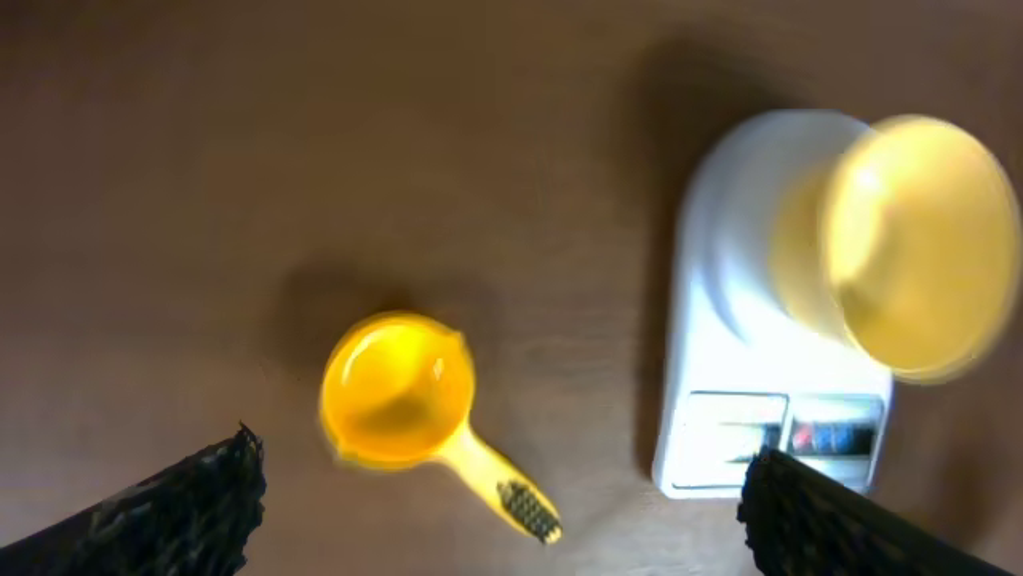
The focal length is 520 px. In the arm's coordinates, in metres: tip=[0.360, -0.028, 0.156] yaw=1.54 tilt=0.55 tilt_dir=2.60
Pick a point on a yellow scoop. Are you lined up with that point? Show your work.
Yellow scoop: at (400, 378)
Going straight down, the gripper lands at: (415, 364)
Error right in the picture ≈ -0.006 m
Error up in the picture ≈ -0.007 m
Picture right, in the arm's axes = (cos(yaw), sin(yaw)) = (cos(1.54), sin(1.54)) = (0.031, 1.000)
Picture up, in the arm's axes = (-sin(yaw), cos(yaw)) = (-1.000, 0.031)
Move = error right · picture right + error up · picture up = -0.006 · (0.031, 1.000) + (-0.007) · (-1.000, 0.031) = (0.007, -0.006) m
Goal = tip + move = (0.360, -0.028) + (0.007, -0.006) = (0.367, -0.034) m
Length of the move = √(0.007² + (-0.006)²) = 0.009 m
Lined up (within 0.02 m)? 0.009 < 0.02, so yes
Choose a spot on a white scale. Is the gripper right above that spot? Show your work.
White scale: at (769, 384)
Going straight down, the gripper lands at: (415, 364)
Error right in the picture ≈ 0.198 m
Error up in the picture ≈ -0.015 m
Picture right, in the arm's axes = (cos(yaw), sin(yaw)) = (cos(1.54), sin(1.54)) = (0.031, 1.000)
Picture up, in the arm's axes = (-sin(yaw), cos(yaw)) = (-1.000, 0.031)
Move = error right · picture right + error up · picture up = 0.198 · (0.031, 1.000) + (-0.015) · (-1.000, 0.031) = (0.021, 0.198) m
Goal = tip + move = (0.360, -0.028) + (0.021, 0.198) = (0.381, 0.170) m
Length of the move = √(0.021² + 0.198²) = 0.199 m
Lined up (within 0.02 m)? 0.199 ≥ 0.02, so no
